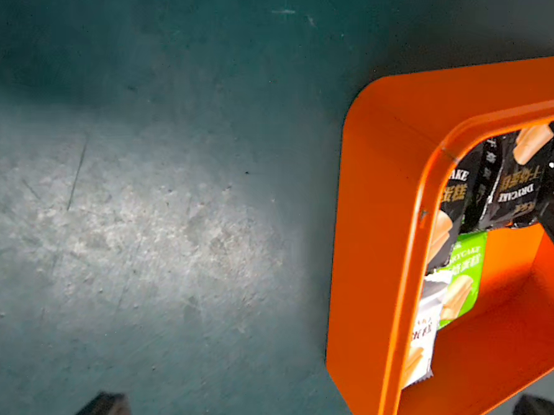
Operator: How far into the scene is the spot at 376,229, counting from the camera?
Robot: 16.5 centimeters
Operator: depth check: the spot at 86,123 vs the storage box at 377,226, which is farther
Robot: The storage box at 377,226
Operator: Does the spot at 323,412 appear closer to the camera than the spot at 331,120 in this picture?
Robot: No
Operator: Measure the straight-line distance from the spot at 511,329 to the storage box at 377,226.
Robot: 19.3 centimeters
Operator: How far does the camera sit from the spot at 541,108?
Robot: 14.2 centimeters
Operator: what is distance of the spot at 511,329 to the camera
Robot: 28.6 centimeters
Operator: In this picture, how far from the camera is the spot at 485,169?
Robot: 18.6 centimeters
